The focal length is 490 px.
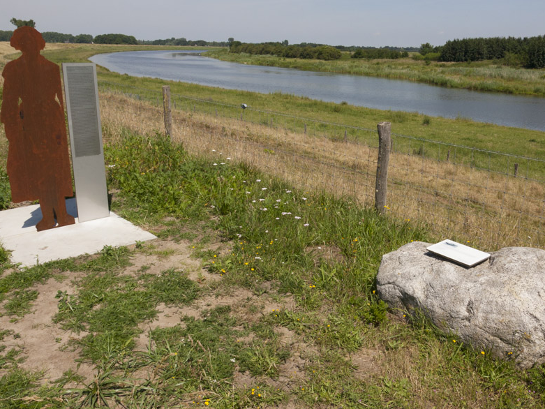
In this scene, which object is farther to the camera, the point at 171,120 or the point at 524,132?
the point at 524,132

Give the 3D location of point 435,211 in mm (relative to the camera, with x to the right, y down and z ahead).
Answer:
(3135, 141, 9260)

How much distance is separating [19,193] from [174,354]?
11.7ft

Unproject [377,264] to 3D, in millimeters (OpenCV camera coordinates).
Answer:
(1041, 596, 4775)

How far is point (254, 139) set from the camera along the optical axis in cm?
1561

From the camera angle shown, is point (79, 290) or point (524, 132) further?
point (524, 132)

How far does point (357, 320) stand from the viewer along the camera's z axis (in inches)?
160

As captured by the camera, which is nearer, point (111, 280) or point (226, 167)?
point (111, 280)

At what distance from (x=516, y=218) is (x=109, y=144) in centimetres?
778

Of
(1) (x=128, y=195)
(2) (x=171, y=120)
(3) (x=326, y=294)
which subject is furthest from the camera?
(2) (x=171, y=120)

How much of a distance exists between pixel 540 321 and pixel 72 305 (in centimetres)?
368

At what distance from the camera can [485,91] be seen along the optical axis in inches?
2005

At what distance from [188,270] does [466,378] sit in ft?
9.08

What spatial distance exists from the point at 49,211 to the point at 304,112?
23511 mm

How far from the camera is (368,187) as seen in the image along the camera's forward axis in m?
10.1

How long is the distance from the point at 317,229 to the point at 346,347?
7.15 ft

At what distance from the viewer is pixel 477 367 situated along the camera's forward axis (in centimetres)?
342

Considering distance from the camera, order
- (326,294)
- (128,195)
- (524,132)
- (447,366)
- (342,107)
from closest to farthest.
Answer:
(447,366) < (326,294) < (128,195) < (524,132) < (342,107)

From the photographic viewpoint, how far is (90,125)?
6.05 m

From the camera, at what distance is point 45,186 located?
5.92 metres

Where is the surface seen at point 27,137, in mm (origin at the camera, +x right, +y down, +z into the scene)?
(-2860, -787, 5745)

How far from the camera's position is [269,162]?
9.50 meters

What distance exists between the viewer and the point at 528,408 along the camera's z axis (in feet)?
10.0
